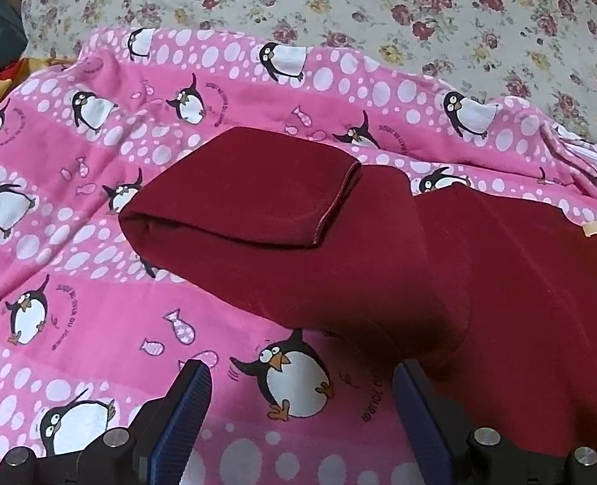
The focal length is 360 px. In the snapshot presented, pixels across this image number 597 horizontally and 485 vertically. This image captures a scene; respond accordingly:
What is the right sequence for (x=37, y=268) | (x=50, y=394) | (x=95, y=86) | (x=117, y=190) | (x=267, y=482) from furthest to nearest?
(x=95, y=86) → (x=117, y=190) → (x=37, y=268) → (x=50, y=394) → (x=267, y=482)

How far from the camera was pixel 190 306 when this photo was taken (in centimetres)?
19.9

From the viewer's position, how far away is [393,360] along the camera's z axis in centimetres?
15.7

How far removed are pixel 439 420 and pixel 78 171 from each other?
348mm

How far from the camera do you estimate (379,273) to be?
174 mm

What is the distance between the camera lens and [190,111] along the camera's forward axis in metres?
0.372

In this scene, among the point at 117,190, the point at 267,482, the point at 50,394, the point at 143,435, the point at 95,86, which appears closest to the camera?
the point at 143,435

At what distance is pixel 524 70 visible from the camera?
30.6cm

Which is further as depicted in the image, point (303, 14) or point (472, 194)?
point (303, 14)

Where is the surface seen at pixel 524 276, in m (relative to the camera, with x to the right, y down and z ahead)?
(0.141, 0.019, 0.194)

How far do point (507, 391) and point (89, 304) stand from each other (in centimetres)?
24.8

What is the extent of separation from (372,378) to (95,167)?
30.6 cm

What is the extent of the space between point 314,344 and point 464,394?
0.263 ft

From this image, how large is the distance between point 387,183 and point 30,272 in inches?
10.90

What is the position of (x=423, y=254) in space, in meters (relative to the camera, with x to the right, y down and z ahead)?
(0.063, 0.005, 0.176)

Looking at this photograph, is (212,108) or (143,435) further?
(212,108)

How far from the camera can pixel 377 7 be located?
13.25 inches

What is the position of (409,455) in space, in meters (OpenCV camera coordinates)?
(0.049, 0.093, 0.133)

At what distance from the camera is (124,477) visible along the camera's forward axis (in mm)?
61

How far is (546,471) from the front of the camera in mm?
58

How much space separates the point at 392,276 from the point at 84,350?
17.8 cm

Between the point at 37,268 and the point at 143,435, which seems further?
the point at 37,268

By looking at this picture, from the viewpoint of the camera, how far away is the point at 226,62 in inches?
13.98
